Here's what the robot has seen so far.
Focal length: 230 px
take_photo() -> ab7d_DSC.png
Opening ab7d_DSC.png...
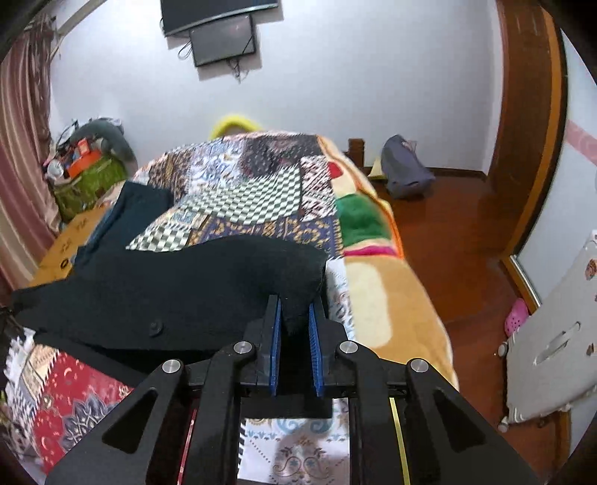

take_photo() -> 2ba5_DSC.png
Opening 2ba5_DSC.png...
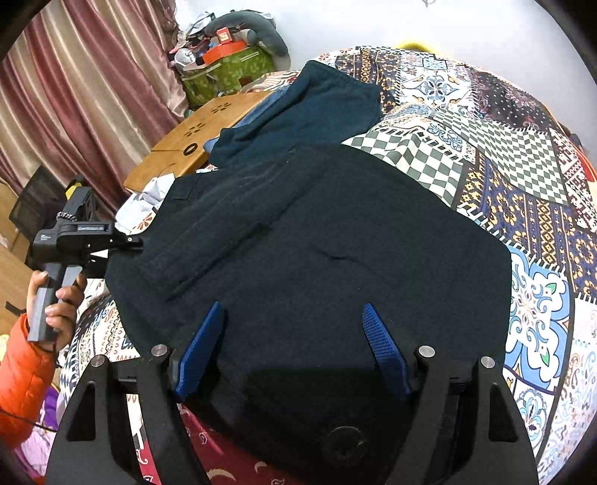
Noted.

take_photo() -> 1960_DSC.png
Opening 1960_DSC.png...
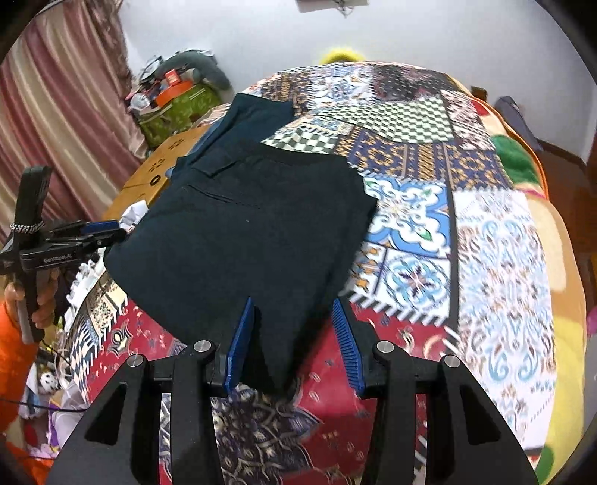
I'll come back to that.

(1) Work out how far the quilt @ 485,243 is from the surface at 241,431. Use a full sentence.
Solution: From the quilt @ 485,243 to the surface at 241,431 it is 24.8 cm.
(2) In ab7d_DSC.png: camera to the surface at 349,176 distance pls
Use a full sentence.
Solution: From where the picture was taken, the surface at 349,176 is about 48.4 cm away.
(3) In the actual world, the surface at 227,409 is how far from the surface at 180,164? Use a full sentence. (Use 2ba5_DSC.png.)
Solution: Measured in 3D, the distance from the surface at 227,409 to the surface at 180,164 is 57.0 cm.
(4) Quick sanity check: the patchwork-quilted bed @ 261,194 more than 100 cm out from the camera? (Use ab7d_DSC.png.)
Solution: no
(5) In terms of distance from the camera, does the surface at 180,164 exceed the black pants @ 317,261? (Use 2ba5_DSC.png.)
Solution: yes
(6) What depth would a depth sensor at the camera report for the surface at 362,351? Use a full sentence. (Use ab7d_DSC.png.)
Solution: The camera is separated from the surface at 362,351 by 7.1 cm.
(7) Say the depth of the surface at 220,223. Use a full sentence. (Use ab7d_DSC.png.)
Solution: The image puts the surface at 220,223 at a depth of 44.6 cm.
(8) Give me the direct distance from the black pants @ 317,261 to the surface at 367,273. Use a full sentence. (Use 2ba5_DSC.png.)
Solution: The distance from the black pants @ 317,261 to the surface at 367,273 is 3.2 cm.
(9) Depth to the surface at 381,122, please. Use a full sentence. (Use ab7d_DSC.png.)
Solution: Along the camera's viewing axis, the surface at 381,122 is 134.9 cm out.
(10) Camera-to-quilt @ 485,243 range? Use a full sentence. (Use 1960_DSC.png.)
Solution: The distance between the lens and the quilt @ 485,243 is 16.1 cm.
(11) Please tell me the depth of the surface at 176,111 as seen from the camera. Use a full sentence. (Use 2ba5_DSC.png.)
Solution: From where the picture was taken, the surface at 176,111 is about 131.6 cm away.
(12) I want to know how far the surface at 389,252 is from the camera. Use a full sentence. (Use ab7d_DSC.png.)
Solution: By my estimate, the surface at 389,252 is 33.1 cm from the camera.
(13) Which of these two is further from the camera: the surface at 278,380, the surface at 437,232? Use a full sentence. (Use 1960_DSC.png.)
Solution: For the surface at 278,380 versus the surface at 437,232, the deeper object is the surface at 437,232.
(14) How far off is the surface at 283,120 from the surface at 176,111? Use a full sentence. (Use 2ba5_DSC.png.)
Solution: As the crow flies, the surface at 176,111 to the surface at 283,120 is 146.8 cm.
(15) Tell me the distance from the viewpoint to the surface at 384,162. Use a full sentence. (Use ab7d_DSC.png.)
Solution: The image puts the surface at 384,162 at a depth of 142.7 cm.
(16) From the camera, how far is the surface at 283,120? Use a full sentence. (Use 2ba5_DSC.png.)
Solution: Looking through the camera, the surface at 283,120 is about 37.2 cm away.
